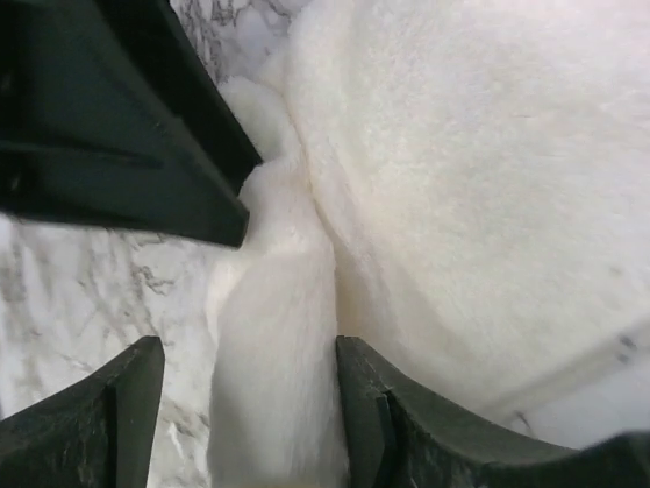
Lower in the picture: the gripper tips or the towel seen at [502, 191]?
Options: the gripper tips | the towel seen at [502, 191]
the gripper tips
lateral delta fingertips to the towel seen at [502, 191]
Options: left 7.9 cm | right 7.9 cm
right 7.9 cm
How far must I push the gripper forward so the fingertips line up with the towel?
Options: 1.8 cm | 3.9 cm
3.9 cm
